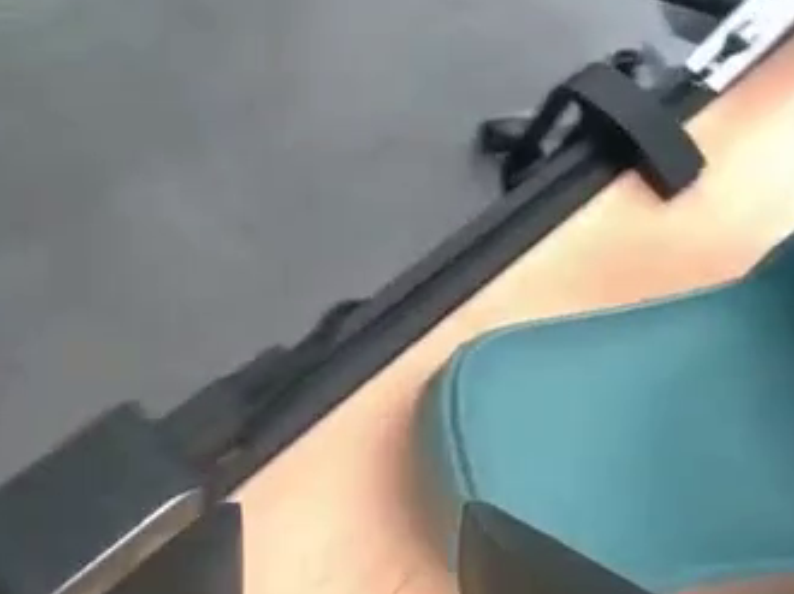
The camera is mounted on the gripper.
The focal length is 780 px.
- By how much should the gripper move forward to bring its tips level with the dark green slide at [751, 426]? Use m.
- 0.123 meters in the pointing direction.
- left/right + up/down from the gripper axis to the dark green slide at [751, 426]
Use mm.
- It's 131 millimeters right and 36 millimeters down.
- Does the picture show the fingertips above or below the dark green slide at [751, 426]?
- In the picture, the fingertips are below the dark green slide at [751, 426].
